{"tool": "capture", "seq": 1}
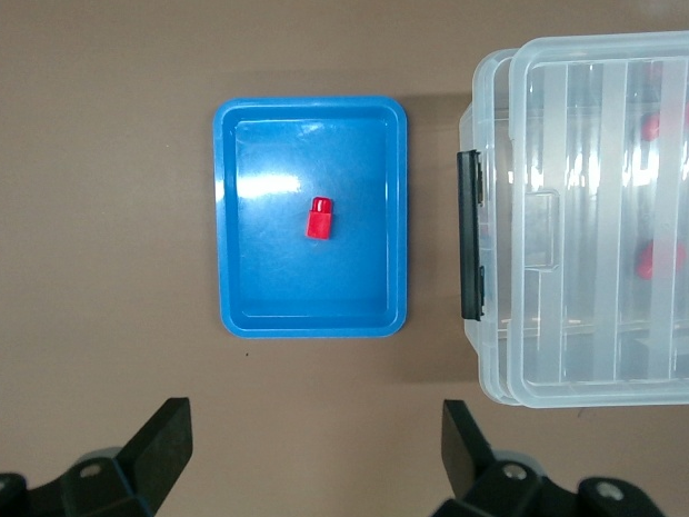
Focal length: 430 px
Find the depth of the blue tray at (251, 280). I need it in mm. In camera coordinates, the blue tray at (251, 280) has a depth of 630mm.
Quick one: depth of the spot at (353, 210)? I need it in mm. The distance between the lens and the spot at (353, 210) is 622mm.
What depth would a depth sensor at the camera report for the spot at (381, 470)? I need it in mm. In this image, the depth of the spot at (381, 470) is roughly 663mm.
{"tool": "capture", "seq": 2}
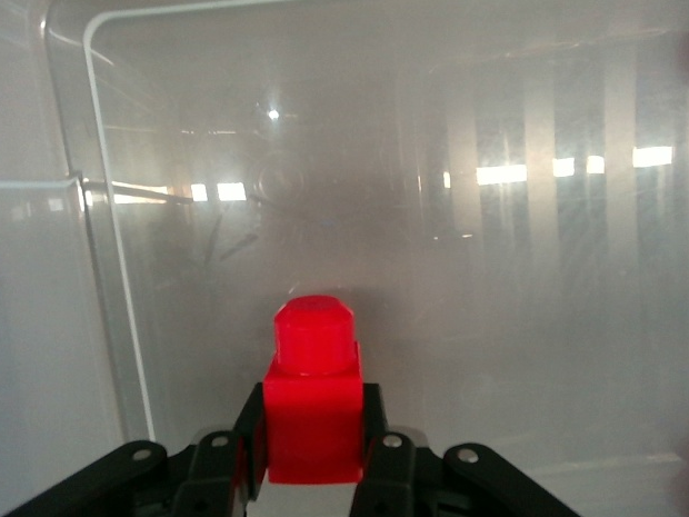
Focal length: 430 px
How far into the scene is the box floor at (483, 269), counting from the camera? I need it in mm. The photo places the box floor at (483, 269) at a depth of 167mm.
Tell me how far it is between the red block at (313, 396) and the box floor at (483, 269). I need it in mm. The 3D distance between the red block at (313, 396) and the box floor at (483, 269) comes to 82mm.
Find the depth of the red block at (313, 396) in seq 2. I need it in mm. The estimated depth of the red block at (313, 396) in seq 2 from the camera is 131mm.
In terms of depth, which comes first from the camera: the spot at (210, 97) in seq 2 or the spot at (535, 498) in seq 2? From the camera's viewpoint, the closer of the spot at (210, 97) in seq 2 and the spot at (535, 498) in seq 2 is the spot at (535, 498) in seq 2.
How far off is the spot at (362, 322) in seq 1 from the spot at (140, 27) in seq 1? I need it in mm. In the real scene, the spot at (140, 27) in seq 1 and the spot at (362, 322) in seq 1 are separated by 518mm, point to point.
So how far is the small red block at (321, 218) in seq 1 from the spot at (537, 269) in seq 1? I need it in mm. The 3D distance between the small red block at (321, 218) in seq 1 and the spot at (537, 269) in seq 1 comes to 279mm.
